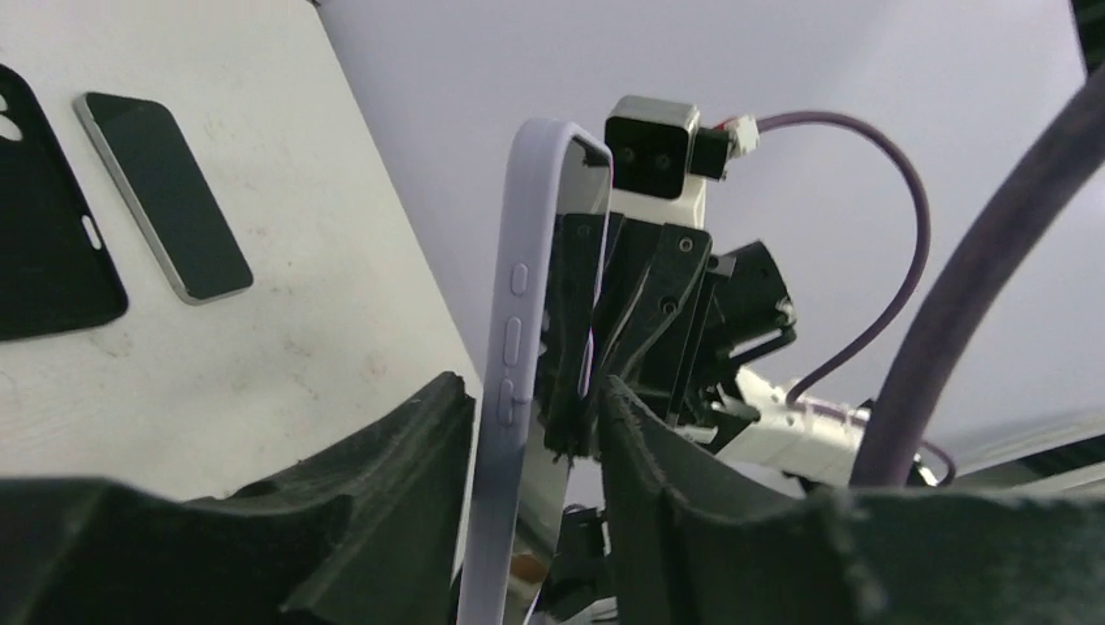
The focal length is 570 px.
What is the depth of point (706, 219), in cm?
81.2
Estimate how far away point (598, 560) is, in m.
0.53
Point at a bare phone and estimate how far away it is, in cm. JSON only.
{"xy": [163, 195], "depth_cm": 38.1}
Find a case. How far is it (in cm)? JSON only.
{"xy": [521, 326], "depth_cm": 12.0}
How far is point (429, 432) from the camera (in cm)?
10.2
